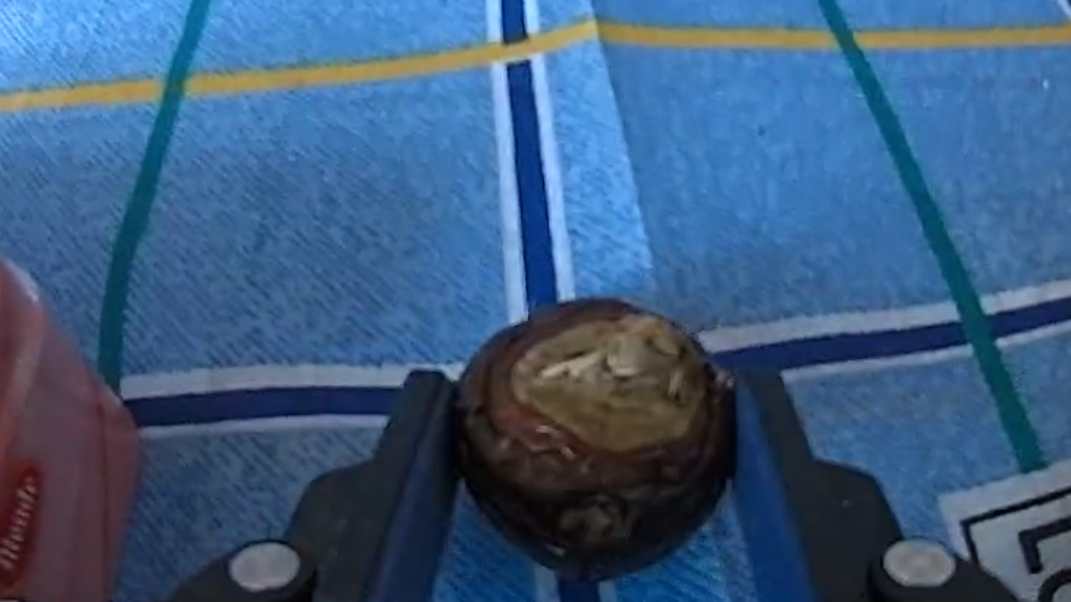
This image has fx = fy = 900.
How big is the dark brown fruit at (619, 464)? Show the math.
Physical size ~ 3.5 cm
Opposite edges: (513, 327), (680, 542)
Size in pixels = sqrt((680 - 513)**2 + (542 - 327)**2) = 272 px
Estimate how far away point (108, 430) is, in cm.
11.8
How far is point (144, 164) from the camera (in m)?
0.17
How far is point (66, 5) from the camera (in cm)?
20.3
